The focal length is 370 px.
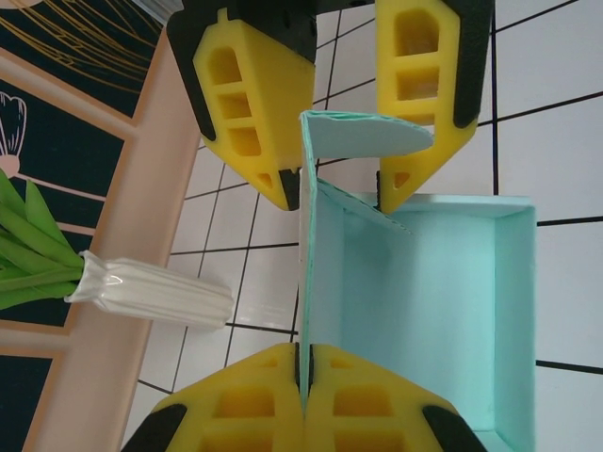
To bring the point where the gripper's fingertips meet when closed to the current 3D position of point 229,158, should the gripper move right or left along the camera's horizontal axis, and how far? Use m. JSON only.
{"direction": "left", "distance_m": 0.025}

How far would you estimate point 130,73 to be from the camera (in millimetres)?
641

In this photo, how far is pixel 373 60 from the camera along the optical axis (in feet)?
1.488

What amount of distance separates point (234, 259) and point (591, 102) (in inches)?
16.00

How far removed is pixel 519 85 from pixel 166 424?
0.371 metres

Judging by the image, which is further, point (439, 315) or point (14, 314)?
point (14, 314)

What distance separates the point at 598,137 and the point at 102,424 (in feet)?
2.271

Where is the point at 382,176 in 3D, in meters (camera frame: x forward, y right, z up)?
(0.114, 0.025, 0.016)

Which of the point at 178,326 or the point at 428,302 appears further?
the point at 178,326

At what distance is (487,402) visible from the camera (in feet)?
0.594

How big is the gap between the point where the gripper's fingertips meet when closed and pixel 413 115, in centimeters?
7.1

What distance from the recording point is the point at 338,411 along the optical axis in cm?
6.9

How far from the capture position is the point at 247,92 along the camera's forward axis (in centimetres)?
11.3

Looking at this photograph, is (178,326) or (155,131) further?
(155,131)

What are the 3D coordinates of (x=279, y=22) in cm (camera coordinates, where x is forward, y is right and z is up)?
(12.4, -0.7, 6.9)

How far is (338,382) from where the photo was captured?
0.233ft

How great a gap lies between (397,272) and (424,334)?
0.033 meters

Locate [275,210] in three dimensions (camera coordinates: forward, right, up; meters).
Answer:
(0.482, -0.031, 0.023)

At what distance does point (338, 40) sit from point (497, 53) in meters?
0.233

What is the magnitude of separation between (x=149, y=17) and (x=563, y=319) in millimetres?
771

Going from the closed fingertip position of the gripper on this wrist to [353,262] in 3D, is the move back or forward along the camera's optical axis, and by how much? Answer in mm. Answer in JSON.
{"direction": "forward", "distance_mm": 80}

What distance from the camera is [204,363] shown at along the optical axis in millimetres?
475

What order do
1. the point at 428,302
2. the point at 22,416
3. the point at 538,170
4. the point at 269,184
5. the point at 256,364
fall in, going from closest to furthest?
the point at 256,364 < the point at 269,184 < the point at 428,302 < the point at 538,170 < the point at 22,416

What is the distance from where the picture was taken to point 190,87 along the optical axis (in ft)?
0.389

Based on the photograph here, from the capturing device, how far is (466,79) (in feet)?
0.296

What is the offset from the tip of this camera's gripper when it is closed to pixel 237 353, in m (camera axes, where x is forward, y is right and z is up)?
(0.347, -0.075, -0.115)

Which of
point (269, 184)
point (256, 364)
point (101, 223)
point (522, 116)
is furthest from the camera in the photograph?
point (101, 223)
